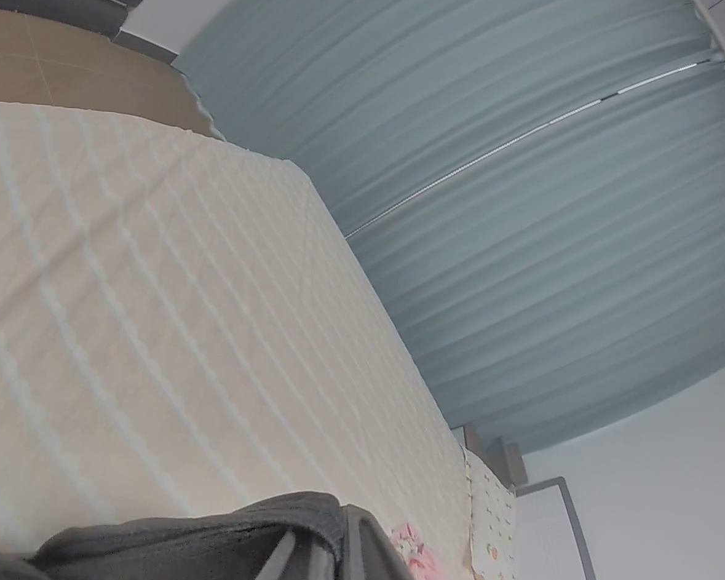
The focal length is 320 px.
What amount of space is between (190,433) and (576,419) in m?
2.115

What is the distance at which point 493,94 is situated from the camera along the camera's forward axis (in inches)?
55.30

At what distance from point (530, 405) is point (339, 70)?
212.4 centimetres

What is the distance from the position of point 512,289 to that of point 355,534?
67.36 inches

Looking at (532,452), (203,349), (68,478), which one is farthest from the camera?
(532,452)

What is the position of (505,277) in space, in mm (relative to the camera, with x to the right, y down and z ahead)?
(731, -78, 1586)

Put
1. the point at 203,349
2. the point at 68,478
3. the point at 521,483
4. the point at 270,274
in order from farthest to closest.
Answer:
the point at 521,483, the point at 270,274, the point at 203,349, the point at 68,478

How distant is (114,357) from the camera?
0.983 ft

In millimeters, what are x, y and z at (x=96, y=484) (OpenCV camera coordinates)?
(-257, 179, 207)

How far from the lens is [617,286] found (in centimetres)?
144.9

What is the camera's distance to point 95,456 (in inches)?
8.76

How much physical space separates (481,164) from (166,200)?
4.646ft

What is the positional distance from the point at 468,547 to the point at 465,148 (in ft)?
5.705

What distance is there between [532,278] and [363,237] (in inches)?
35.09

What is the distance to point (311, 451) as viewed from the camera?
523 mm

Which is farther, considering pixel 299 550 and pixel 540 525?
pixel 540 525

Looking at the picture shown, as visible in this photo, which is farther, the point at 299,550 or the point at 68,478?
the point at 68,478

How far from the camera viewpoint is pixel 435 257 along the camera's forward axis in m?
1.644

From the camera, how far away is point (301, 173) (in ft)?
4.317

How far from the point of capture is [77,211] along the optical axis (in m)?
0.333

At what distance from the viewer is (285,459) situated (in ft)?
1.500

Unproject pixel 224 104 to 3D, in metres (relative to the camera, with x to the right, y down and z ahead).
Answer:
(-0.781, -1.131, 1.694)

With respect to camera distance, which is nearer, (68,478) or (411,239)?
(68,478)
